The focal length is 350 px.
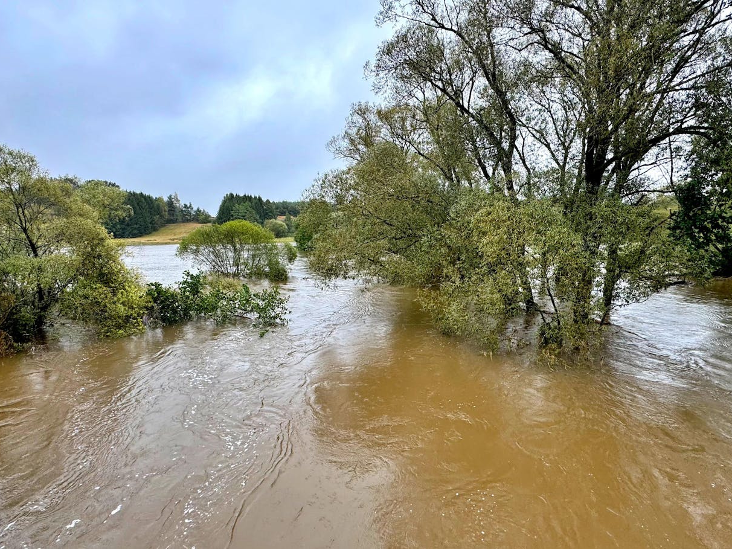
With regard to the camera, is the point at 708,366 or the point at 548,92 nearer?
the point at 708,366

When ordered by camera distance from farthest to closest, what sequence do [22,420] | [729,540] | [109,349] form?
1. [109,349]
2. [22,420]
3. [729,540]

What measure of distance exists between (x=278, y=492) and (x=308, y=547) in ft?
3.44

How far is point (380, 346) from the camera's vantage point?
36.7 feet

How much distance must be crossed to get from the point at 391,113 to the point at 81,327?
1820 cm

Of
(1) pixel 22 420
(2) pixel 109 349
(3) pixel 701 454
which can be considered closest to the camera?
(3) pixel 701 454

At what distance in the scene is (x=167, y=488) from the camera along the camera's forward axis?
507cm

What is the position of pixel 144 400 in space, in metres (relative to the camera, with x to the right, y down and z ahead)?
(-4.95, 2.81, 7.69)

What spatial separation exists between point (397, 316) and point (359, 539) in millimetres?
10995

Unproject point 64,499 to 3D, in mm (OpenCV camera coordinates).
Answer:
(-4241, 3162, 4828)

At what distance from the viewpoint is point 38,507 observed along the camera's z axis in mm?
4674

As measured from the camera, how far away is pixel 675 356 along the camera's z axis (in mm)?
9960

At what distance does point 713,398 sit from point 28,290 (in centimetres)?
1835

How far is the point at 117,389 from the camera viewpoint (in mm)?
8126

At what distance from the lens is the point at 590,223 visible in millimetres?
9021

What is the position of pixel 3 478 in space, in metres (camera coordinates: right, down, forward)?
(-5.54, 3.12, 5.25)

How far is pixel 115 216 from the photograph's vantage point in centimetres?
2317

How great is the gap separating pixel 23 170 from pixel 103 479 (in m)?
11.2

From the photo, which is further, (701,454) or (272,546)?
(701,454)

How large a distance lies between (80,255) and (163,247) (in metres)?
49.7

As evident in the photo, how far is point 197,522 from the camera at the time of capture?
4.48 m

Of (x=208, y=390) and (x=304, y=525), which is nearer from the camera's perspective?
(x=304, y=525)

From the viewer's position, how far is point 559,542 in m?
4.18
